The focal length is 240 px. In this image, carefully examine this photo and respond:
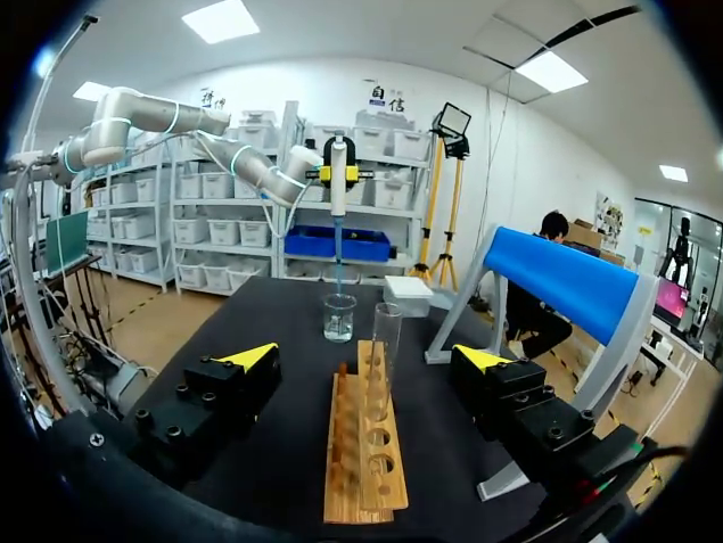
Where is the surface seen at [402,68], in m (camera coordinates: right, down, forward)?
(0.424, -2.156, 1.857)

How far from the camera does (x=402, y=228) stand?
94.41 inches

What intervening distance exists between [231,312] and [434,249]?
222.8 cm

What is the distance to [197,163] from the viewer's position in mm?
1998

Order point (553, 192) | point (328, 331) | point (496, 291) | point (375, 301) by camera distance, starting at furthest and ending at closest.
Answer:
point (553, 192)
point (375, 301)
point (328, 331)
point (496, 291)

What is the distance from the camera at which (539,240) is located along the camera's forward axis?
0.240 meters

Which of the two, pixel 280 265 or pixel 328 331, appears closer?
pixel 328 331

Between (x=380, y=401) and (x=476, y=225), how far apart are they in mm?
2620

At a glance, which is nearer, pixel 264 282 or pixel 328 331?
pixel 328 331

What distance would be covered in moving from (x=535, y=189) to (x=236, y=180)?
3.322 metres

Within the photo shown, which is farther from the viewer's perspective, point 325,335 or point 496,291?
point 325,335

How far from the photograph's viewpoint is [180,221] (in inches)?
68.28

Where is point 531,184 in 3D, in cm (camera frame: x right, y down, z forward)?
(209.5, -105.7, 228.6)

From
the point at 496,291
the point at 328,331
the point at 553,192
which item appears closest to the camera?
the point at 496,291

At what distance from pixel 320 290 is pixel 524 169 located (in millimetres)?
2888

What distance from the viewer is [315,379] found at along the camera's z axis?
0.359 meters

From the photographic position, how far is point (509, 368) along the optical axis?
0.072m

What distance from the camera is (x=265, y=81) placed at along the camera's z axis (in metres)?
1.835

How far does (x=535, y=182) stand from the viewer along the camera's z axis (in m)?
2.276

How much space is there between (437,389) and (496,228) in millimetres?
282

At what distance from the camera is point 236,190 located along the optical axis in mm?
1794

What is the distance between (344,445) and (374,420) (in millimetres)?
73

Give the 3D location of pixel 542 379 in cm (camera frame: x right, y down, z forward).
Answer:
(6.7, 4.1, 6.4)
